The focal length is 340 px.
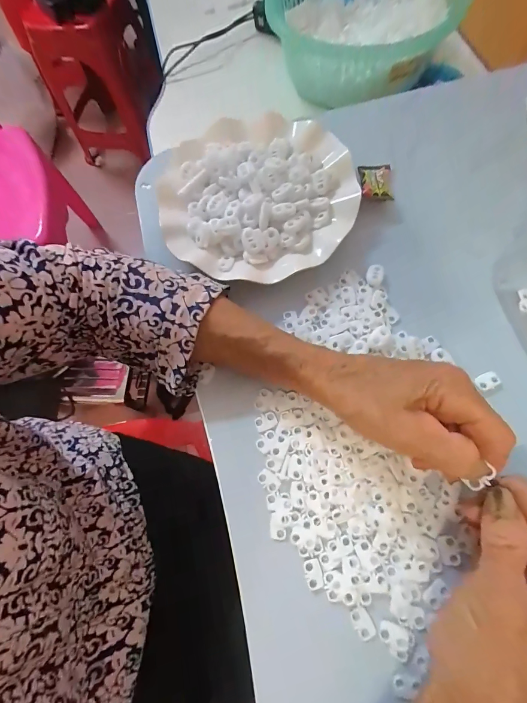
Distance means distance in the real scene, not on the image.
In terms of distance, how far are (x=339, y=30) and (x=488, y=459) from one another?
23.30 inches

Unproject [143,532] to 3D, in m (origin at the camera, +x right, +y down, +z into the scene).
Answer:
(-0.126, 0.191, 0.354)

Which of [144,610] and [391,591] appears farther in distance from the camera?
[144,610]

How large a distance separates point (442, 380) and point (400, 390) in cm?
2.5

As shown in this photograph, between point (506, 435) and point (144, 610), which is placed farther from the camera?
point (144, 610)

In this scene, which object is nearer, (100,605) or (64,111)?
(100,605)

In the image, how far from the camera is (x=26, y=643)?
0.680ft

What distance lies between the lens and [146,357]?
28.0 centimetres

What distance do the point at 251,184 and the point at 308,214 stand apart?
0.201ft

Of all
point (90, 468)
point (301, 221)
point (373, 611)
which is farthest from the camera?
point (90, 468)

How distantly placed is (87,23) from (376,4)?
114.8 cm

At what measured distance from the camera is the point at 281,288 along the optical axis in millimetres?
294

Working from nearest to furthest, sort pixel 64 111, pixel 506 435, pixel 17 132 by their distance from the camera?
pixel 506 435 → pixel 17 132 → pixel 64 111

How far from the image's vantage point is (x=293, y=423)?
0.269 meters

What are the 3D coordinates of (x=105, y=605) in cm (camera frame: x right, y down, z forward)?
(-14.4, 23.3, 30.7)

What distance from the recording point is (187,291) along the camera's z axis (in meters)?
0.255

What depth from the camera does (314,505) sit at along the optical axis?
9.78 inches

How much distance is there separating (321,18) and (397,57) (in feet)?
0.562

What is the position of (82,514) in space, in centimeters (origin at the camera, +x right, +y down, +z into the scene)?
(-17.8, 16.1, 33.2)

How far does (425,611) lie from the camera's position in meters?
0.223

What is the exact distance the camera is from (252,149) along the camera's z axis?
0.324 m

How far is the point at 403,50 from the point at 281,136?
0.666 ft

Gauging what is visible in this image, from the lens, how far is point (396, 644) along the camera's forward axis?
217 millimetres
